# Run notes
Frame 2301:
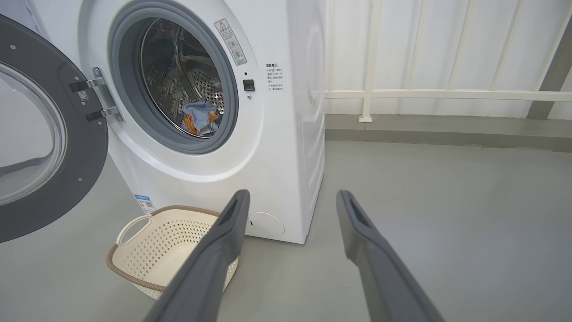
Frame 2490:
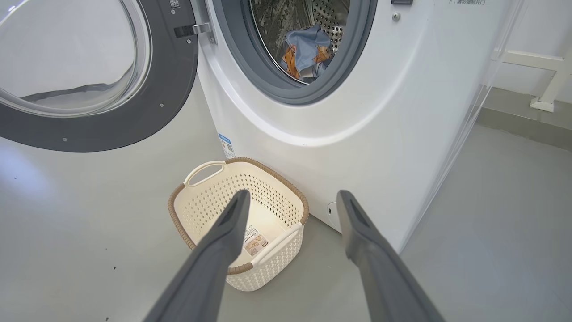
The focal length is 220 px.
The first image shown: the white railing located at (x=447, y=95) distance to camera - 109cm
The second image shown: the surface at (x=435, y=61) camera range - 21cm
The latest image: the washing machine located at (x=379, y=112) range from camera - 28cm
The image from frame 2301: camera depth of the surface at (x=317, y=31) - 54cm
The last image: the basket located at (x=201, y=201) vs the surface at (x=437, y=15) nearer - The surface at (x=437, y=15)
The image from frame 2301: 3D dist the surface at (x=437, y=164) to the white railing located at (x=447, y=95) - 41cm
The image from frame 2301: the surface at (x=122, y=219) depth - 80cm
